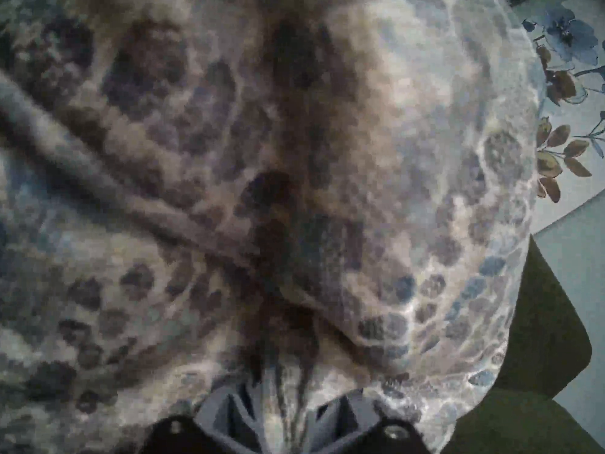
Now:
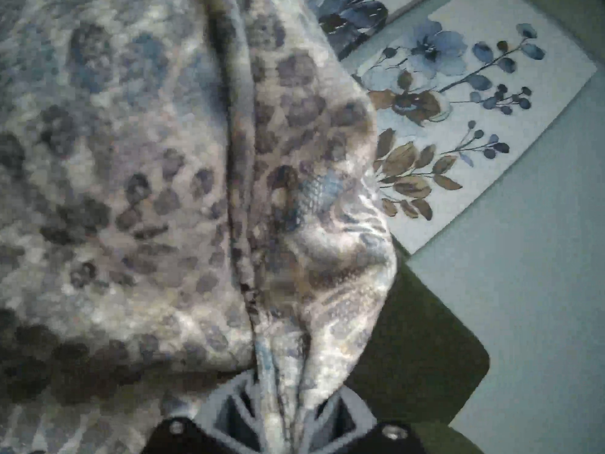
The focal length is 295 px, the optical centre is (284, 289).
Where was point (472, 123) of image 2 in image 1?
[604, 113]
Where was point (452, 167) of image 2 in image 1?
[583, 153]
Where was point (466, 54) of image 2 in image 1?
[597, 46]
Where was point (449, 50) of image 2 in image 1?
[582, 38]
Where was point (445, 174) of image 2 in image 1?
[577, 158]
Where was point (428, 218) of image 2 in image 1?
[556, 199]
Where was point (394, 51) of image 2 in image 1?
[532, 26]
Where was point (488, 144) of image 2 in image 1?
out of view
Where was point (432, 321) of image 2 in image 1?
[551, 301]
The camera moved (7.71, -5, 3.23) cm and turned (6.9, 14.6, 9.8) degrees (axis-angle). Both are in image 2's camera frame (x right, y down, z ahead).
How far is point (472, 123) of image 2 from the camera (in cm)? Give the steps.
Same point in image 1: (604, 113)
Lens distortion: too large to triangulate
Depth: about 87.5 cm
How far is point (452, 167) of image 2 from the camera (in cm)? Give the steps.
Same point in image 1: (583, 153)
Lens distortion: too large to triangulate
Depth: about 88.6 cm
